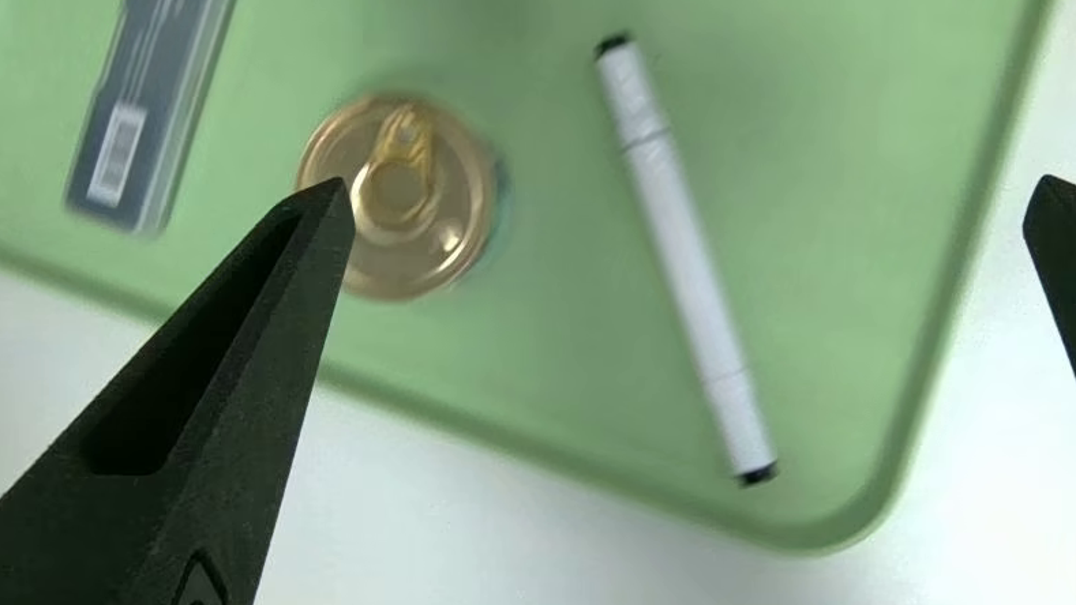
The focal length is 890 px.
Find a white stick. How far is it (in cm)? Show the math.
Location: (648, 145)
Edge pixels: (612, 39), (759, 481)
Size in the image = √((759 - 612)² + (481 - 39)²) = 466 px
Actual size ≈ 15.1 cm
Distance from the camera = focal length × actual size / size in the image = 890 × 15.1 / 466 = 28.8 cm
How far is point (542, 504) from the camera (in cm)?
30.8
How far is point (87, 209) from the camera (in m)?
0.318
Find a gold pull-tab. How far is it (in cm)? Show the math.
Location: (393, 192)
Edge pixels: (385, 228), (424, 111)
Size in the image = √((424 - 385)² + (228 - 111)²) = 123 px
Actual size ≈ 3.9 cm
Distance from the camera = focal length × actual size / size in the image = 890 × 3.9 / 123 = 28.2 cm
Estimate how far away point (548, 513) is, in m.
0.308
